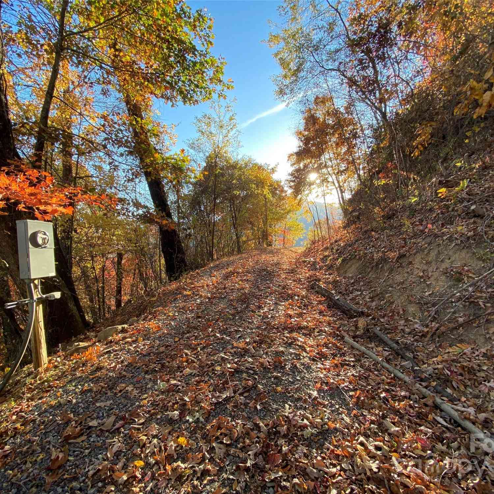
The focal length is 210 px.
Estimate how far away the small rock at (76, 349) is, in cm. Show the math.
Edges: (66, 352), (91, 344)
Real size: about 36.8 cm
Size in pixels = sqrt((91 - 66)^2 + (352 - 344)^2) = 26 px
Depth = focal length * real size / size in pixels = 210 * 36.8 / 26 = 297.2 cm
